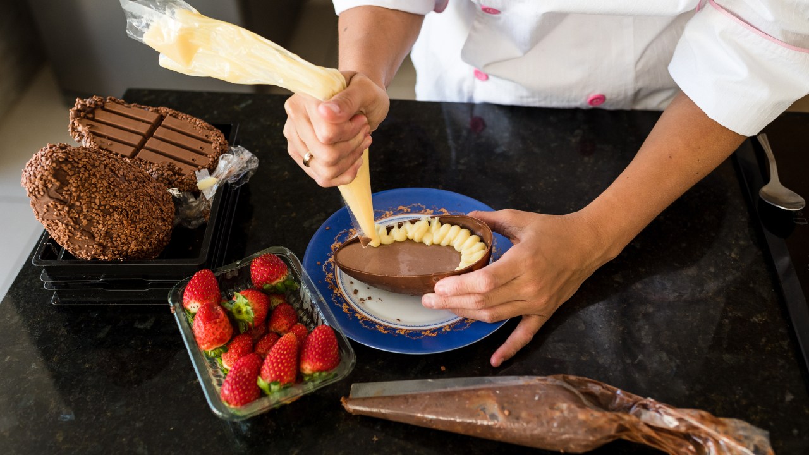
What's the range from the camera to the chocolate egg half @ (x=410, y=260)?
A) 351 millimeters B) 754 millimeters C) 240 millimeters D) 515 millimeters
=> B
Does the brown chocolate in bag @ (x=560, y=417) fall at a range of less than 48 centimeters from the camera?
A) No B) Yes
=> A
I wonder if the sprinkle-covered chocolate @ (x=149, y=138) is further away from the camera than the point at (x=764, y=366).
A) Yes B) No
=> A
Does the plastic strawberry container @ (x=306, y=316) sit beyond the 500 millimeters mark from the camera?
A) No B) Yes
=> B
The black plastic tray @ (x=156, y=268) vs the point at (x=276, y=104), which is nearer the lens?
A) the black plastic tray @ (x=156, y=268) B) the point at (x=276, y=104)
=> A
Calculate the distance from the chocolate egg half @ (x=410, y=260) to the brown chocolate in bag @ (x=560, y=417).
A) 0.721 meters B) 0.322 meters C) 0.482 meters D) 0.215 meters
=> D
